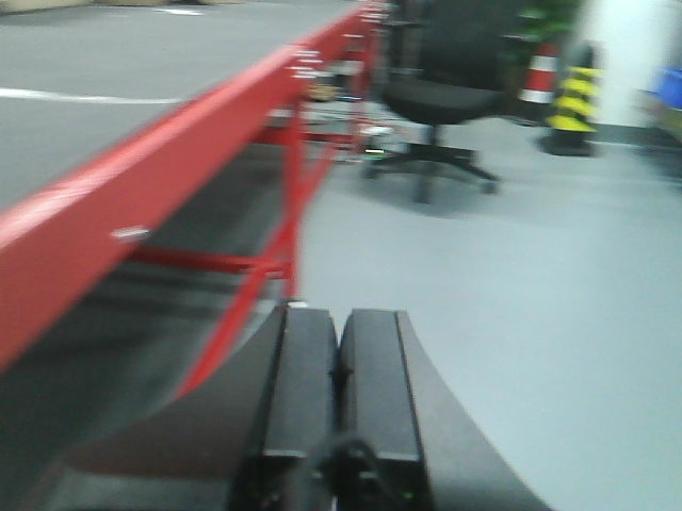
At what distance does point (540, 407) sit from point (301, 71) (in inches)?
38.69

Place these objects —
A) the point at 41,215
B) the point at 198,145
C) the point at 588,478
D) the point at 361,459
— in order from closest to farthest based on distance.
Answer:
the point at 361,459 < the point at 41,215 < the point at 198,145 < the point at 588,478

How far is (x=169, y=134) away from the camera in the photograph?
617 millimetres

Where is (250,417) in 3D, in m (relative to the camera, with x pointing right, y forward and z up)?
(-0.012, 0.082, -0.029)

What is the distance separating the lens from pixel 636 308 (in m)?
1.688

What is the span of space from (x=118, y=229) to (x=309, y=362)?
46.3 centimetres

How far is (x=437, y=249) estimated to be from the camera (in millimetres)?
1986

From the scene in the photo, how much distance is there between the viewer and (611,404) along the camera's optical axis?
1.321 metres

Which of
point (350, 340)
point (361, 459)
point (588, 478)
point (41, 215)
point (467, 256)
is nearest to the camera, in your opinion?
point (361, 459)

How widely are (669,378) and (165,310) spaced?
1416 millimetres

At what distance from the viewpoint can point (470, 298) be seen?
5.597 ft

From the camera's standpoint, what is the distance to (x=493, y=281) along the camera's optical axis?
5.911 ft

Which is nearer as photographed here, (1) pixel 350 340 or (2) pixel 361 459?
(2) pixel 361 459

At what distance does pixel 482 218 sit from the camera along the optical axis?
223.9 cm

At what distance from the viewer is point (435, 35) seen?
271.6 cm

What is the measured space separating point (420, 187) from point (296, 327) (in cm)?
235.2

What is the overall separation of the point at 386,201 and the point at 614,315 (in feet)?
3.414

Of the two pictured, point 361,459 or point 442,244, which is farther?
point 442,244

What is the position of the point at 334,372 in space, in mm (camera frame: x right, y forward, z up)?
(1, 103, -27)

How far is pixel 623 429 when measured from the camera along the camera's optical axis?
4.127 ft

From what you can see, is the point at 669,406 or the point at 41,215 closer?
the point at 41,215

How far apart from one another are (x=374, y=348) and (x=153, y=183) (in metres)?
0.524

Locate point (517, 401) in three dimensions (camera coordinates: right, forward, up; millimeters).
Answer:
(470, 1321, -424)
